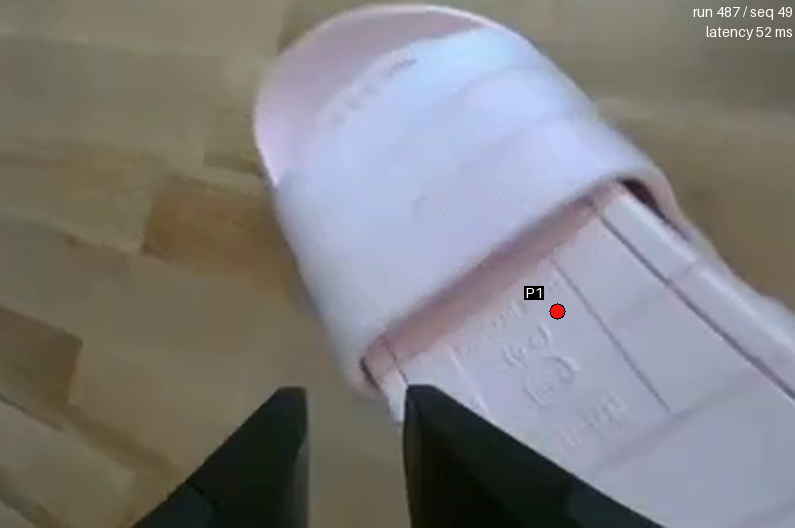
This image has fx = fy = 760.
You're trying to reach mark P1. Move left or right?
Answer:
Right, judging by the image.
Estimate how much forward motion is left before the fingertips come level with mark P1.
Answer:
Approximately 78 millimetres.
